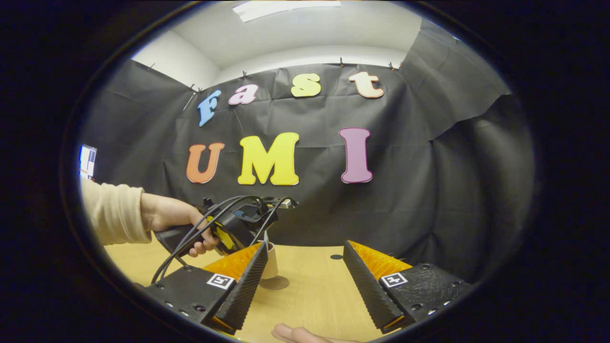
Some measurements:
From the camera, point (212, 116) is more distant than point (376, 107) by 24 cm.
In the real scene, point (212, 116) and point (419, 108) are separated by 145 cm, point to point.
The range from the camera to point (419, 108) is 64 cm.
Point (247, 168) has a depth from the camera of 82 cm.
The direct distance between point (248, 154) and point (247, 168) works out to 10 cm.
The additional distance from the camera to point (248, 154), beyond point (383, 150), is 16 cm.
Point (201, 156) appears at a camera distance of 89 cm.
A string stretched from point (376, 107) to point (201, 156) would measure 118 cm.
